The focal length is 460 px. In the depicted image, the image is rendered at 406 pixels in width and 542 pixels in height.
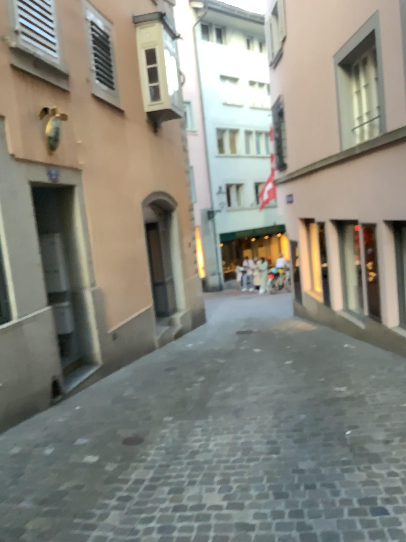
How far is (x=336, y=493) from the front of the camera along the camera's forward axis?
258 centimetres

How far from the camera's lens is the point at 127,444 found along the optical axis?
11.9ft

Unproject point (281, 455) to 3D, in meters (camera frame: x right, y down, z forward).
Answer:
(0.55, 1.31, 3.16)

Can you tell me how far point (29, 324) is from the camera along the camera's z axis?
4648mm

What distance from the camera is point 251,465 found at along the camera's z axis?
9.97 ft

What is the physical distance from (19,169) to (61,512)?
10.8ft

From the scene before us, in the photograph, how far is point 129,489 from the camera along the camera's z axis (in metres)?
2.90

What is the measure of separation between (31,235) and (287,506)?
3.63m

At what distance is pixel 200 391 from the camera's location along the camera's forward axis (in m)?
4.98

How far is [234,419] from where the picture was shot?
4000mm

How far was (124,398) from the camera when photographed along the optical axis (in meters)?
4.93

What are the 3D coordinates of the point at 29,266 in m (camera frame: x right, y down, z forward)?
(-1.80, 0.02, 4.75)

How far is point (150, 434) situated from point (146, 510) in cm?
121

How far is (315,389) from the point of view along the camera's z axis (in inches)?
183

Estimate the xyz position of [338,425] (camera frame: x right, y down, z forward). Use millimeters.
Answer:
(1080, 1270, 3615)

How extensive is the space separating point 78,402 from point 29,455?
131 cm
